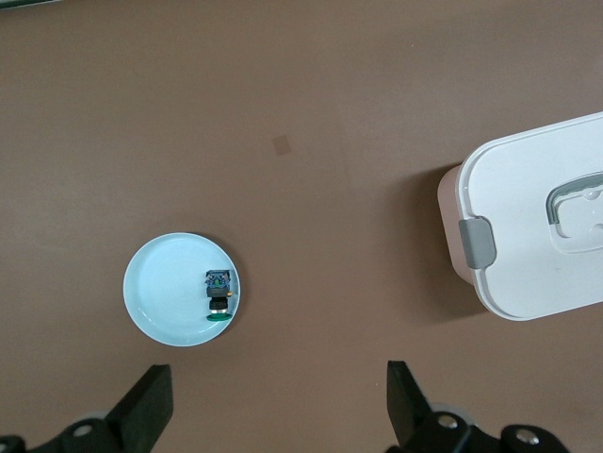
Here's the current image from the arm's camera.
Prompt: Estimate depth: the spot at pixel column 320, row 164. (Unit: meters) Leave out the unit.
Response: 0.60

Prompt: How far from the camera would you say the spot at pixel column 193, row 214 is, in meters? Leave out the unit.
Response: 0.59

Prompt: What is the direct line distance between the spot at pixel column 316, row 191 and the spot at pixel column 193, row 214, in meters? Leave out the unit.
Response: 0.20

